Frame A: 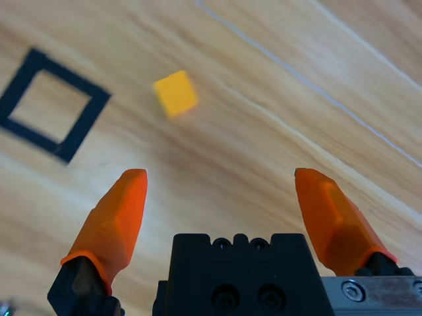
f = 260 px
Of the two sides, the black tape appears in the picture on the left.
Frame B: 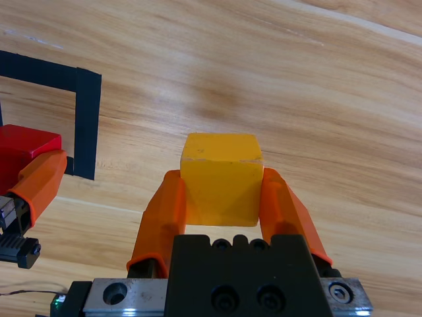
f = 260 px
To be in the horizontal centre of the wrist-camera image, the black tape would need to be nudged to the right.
